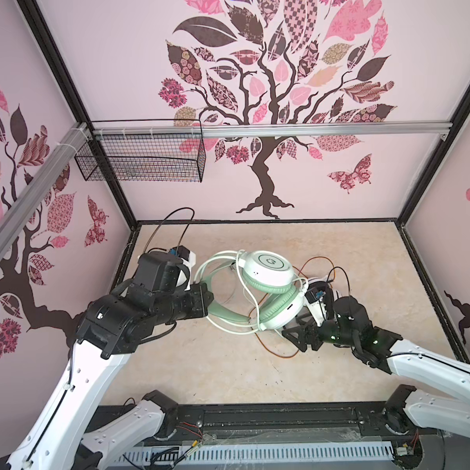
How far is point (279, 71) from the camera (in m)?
0.818
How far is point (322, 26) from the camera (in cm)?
73.9
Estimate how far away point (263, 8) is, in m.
0.709
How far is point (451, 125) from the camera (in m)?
0.923
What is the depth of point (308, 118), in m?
0.936
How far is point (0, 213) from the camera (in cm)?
62.4
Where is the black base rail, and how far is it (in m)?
(299, 423), 0.768 m
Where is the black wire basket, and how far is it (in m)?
(172, 158), 0.807 m
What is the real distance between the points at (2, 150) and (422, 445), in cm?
122.5
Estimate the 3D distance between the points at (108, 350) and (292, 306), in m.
0.312
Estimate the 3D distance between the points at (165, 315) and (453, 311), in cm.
98.0
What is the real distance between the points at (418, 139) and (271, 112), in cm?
54.0
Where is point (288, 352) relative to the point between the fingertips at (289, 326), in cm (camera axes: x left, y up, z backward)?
-0.8, -10.3, -7.8
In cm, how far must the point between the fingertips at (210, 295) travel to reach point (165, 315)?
17.8
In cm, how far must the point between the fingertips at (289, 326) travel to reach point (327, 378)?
20.1
